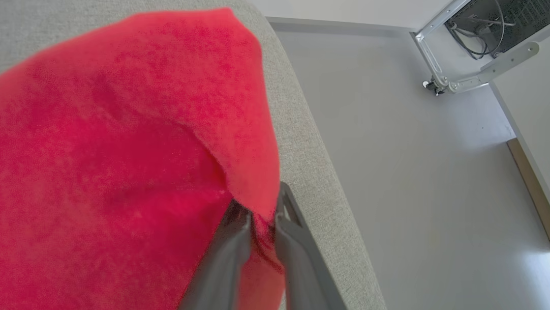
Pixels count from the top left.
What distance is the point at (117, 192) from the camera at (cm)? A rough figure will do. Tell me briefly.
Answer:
About 14 centimetres from the camera.
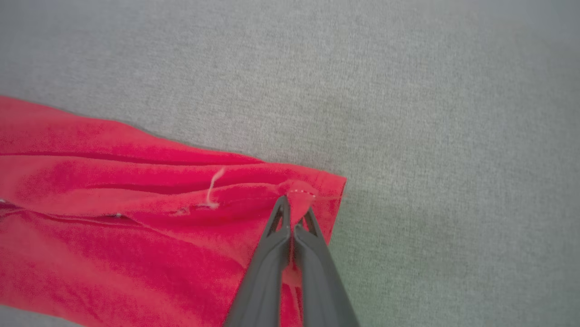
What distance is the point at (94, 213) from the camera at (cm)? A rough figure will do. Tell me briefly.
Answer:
About 14 centimetres from the camera.
